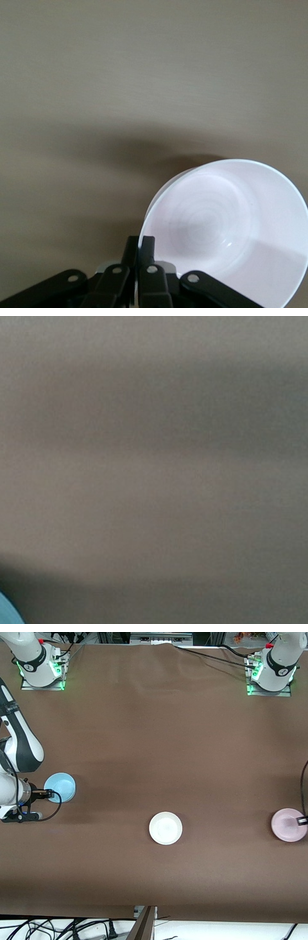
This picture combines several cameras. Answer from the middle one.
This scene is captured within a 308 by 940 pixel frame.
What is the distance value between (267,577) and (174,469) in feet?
0.200

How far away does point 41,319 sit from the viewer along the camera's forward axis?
0.161 metres

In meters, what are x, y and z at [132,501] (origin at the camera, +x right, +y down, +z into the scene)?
(-0.009, 0.012, 0.184)

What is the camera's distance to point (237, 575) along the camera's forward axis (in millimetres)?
199

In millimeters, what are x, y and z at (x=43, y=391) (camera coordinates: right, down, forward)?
(-39, -28, 168)

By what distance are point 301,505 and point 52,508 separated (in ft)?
0.312

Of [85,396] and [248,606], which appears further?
[248,606]

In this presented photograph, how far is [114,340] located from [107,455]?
0.135ft

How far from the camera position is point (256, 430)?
7.18 inches

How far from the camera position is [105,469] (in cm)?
17.9

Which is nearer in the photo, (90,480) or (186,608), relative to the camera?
(90,480)

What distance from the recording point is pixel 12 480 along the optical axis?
17.6 cm

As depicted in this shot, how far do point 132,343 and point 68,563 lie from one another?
88 millimetres

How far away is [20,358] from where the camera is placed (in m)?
0.163

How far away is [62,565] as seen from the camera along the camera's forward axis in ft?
0.618

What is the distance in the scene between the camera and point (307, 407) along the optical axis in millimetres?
183

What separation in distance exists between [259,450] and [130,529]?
0.184 ft

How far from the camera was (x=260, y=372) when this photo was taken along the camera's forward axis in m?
0.177

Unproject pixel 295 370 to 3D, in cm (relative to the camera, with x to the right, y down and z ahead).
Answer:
(4.8, -3.4, 17.8)

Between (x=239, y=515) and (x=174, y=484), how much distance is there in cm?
2.9
